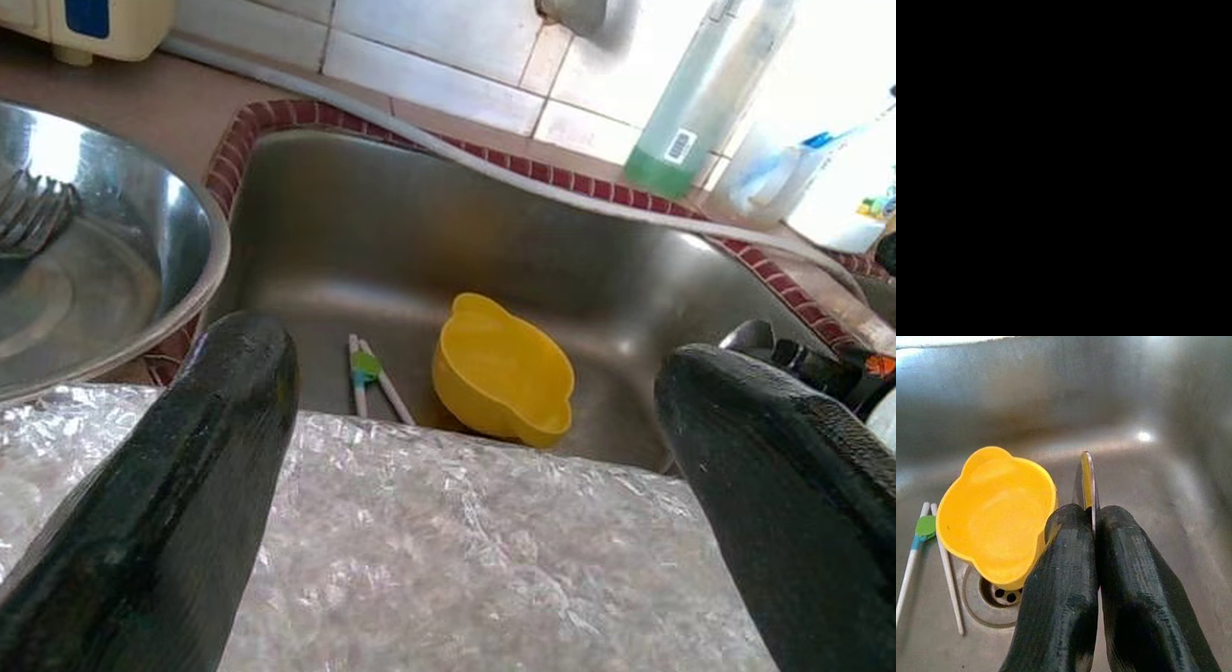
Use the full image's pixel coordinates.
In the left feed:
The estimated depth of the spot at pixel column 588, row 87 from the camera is 52 cm.
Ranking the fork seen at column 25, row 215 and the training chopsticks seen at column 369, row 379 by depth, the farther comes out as the training chopsticks.
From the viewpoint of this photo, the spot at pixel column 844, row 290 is 49 cm away.
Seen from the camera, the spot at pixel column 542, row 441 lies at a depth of 40 cm.
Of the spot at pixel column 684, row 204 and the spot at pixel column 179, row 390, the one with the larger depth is the spot at pixel column 684, row 204.
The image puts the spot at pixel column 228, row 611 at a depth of 8 cm.
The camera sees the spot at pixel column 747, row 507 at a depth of 8 cm.
